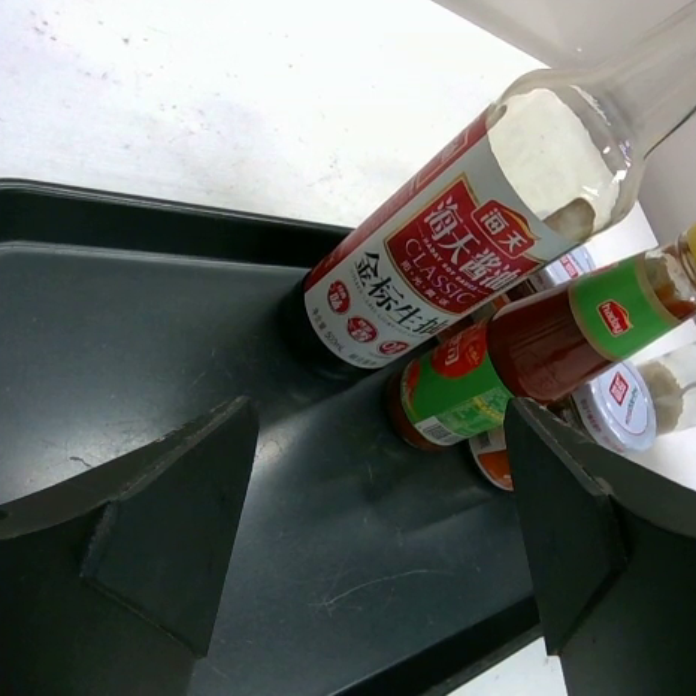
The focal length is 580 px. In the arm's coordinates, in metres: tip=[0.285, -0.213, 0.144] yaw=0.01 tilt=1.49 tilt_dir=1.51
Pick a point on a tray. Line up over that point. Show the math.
Tray: at (97, 318)
Where the gripper would land: (183, 527)
Error right in the image ≈ -0.054 m
Error up in the image ≈ 0.079 m
Image right, in the arm's axes = (cos(yaw), sin(yaw)) = (cos(0.01), sin(0.01)) = (1.000, 0.010)
Image up, in the arm's axes = (-sin(yaw), cos(yaw)) = (-0.010, 1.000)
Move = error right × image right + error up × image up = -0.054 × (1.000, 0.010) + 0.079 × (-0.010, 1.000) = (-0.055, 0.078) m
Target = tip + move = (0.285, -0.213) + (-0.055, 0.078) = (0.230, -0.135) m
Length of the move = √((-0.055)² + 0.078²) = 0.095 m
Already lined up (within 0.02 m)? 0.095 ≥ 0.02, so no
